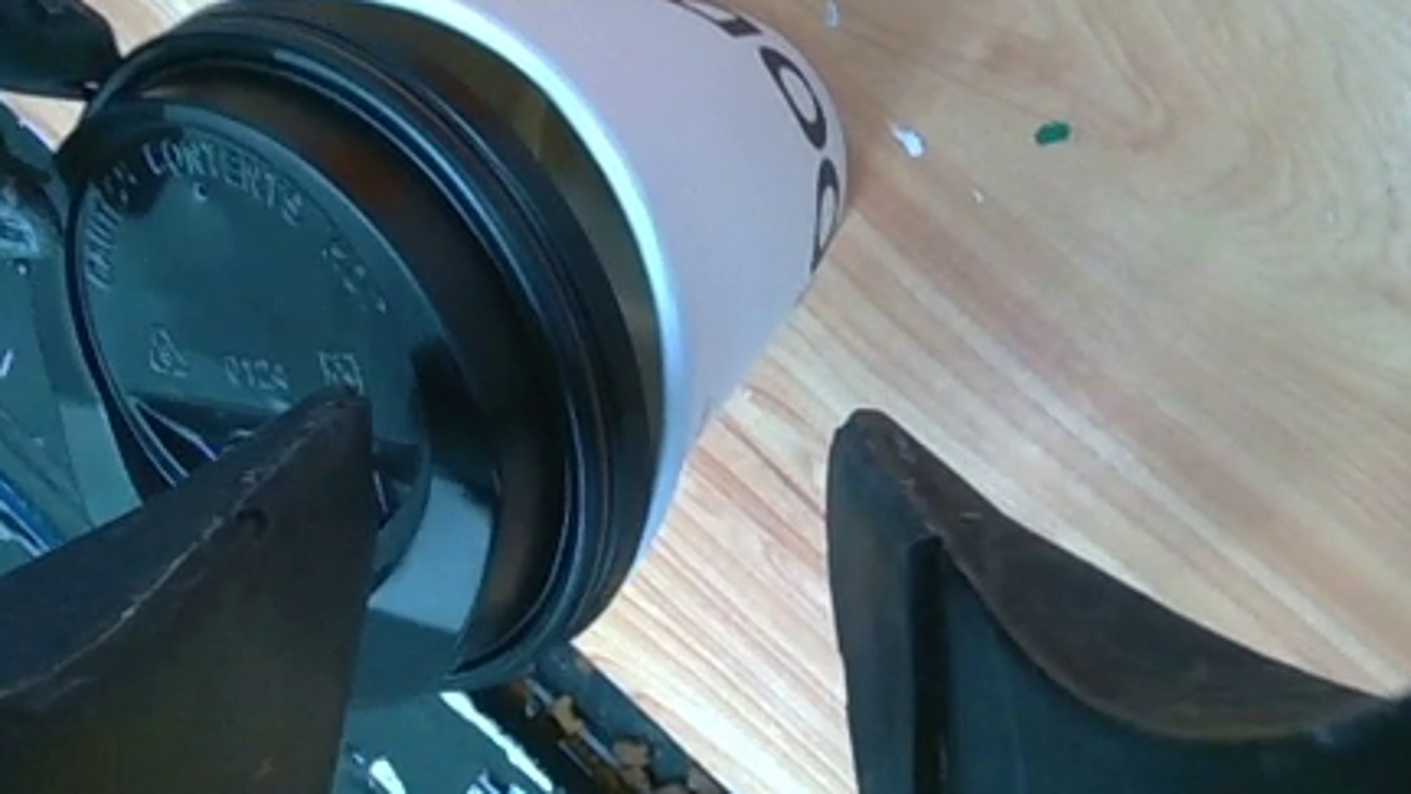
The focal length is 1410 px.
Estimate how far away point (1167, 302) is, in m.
0.239
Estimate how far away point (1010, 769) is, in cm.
6.8
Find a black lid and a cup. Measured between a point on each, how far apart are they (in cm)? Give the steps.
Black lid: at (324, 236), depth ≈ 15.0 cm
Cup: at (468, 204), depth ≈ 15.1 cm
Difference in the image plane ≈ 1.6 cm
Depth difference = 15.1 - 15.0 = 0.1 cm
Distance = sqrt(difference in the image plane^2 + depth difference^2) = sqrt(1.6^2 + 0.1^2) = 1.6 cm
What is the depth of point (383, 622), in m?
0.166
